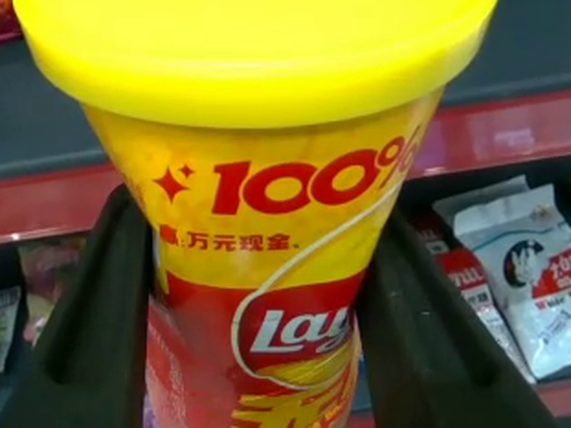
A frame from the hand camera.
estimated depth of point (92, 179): 0.349 metres
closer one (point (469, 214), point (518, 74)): point (518, 74)
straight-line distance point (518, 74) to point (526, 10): 0.088 metres
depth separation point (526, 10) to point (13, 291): 0.342 metres
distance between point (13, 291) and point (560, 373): 0.695 metres
